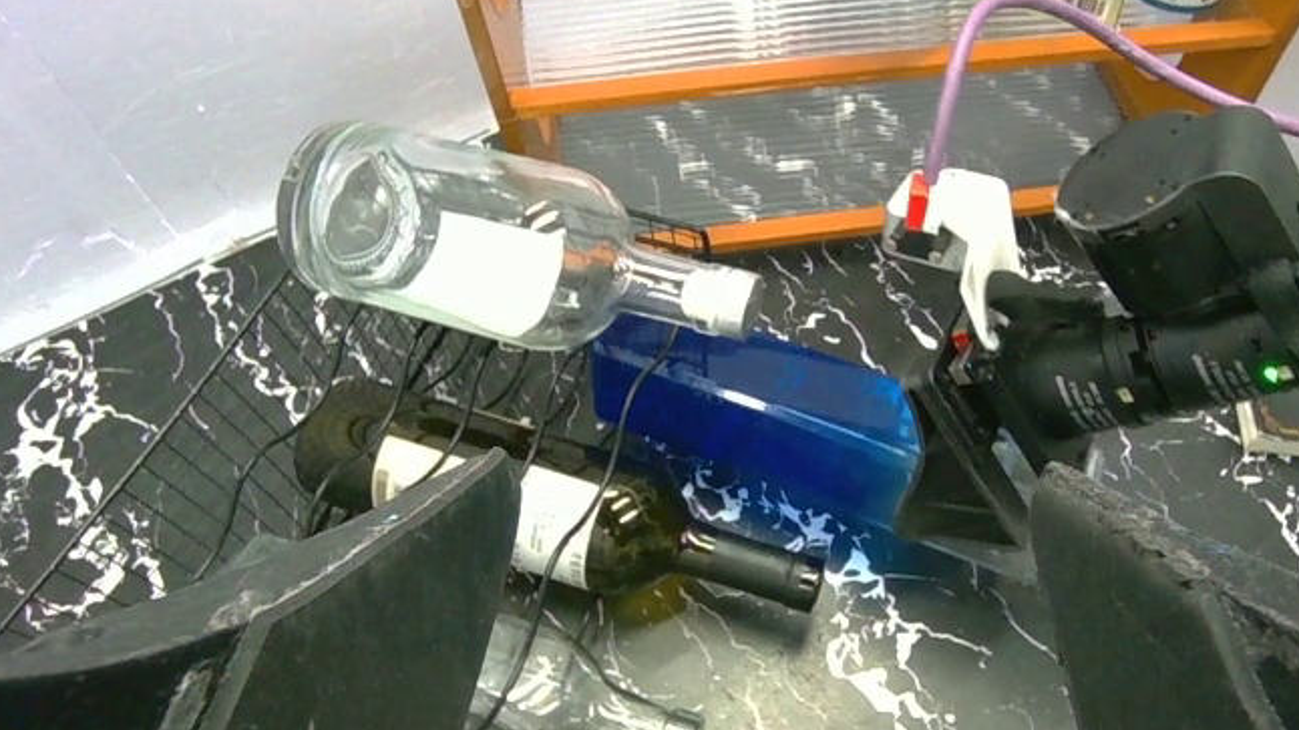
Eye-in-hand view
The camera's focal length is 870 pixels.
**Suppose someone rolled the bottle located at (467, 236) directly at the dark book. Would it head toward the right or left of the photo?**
right

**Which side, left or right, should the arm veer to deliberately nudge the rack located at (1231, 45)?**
right

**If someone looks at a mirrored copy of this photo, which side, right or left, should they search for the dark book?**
left

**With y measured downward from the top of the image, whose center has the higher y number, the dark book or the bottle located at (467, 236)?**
the dark book

